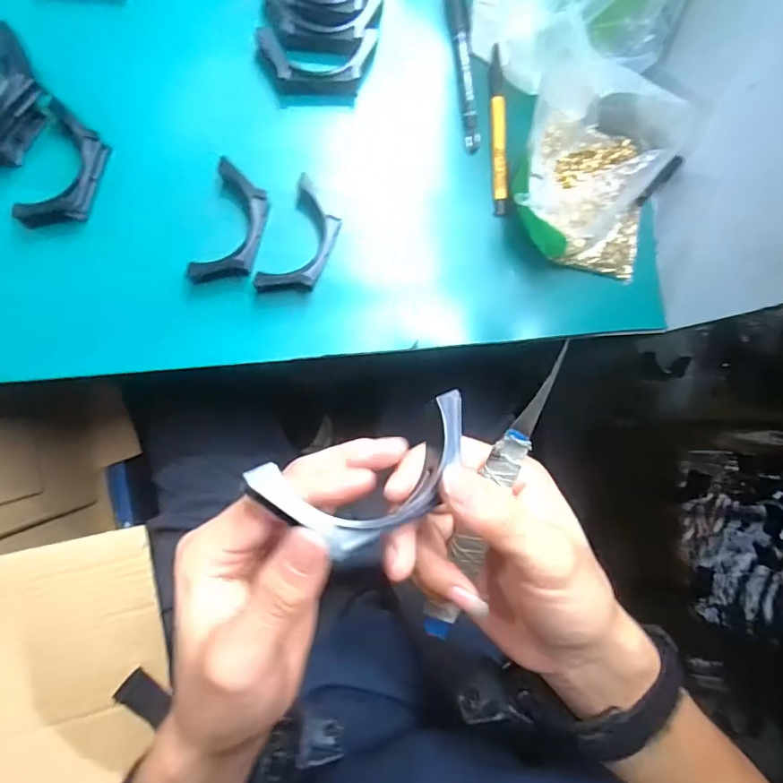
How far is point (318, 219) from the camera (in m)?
0.369
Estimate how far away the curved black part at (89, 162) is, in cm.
35.9
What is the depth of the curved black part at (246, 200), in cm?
37.5
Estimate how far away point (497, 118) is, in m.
0.407
